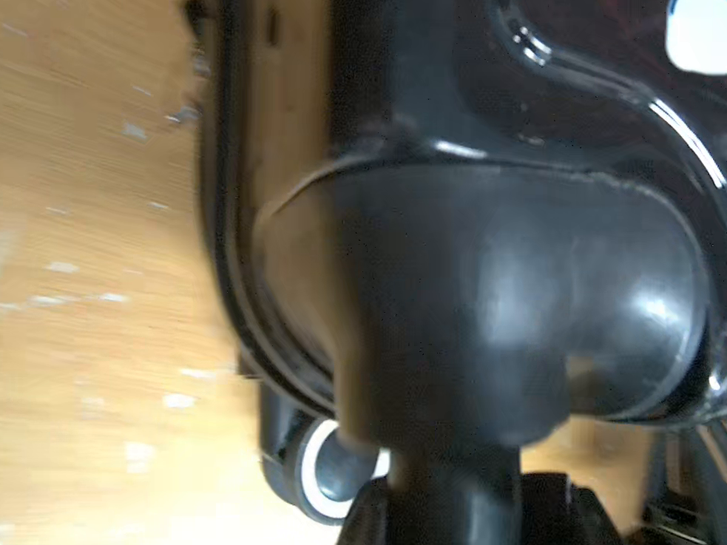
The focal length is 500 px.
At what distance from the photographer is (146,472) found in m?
0.278

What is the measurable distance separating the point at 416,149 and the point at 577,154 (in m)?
0.025

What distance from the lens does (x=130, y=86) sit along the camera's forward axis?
285 mm

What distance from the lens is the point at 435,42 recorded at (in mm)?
65

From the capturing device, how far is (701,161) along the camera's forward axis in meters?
0.081

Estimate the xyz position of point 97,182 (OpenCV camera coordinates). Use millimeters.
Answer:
(-130, -44, 278)

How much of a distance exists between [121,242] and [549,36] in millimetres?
255

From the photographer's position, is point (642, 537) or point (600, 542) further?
point (642, 537)

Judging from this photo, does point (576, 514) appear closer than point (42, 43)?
Yes

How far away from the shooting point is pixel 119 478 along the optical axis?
274 millimetres

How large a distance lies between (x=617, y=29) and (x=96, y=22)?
0.938ft

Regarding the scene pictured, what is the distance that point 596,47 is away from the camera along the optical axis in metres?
0.076

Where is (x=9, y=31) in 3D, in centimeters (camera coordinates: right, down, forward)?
(-16.8, -11.1, 26.9)

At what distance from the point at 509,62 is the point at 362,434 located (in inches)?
2.08

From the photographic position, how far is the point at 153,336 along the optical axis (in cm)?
28.1

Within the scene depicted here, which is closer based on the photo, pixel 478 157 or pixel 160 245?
pixel 478 157

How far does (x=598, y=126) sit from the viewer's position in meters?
0.071

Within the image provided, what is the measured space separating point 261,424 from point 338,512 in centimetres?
6.0

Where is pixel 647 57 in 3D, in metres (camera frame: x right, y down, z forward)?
(0.052, -0.037, 0.080)

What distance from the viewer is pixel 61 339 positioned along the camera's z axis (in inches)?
10.58

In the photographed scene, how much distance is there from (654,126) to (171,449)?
0.889 feet
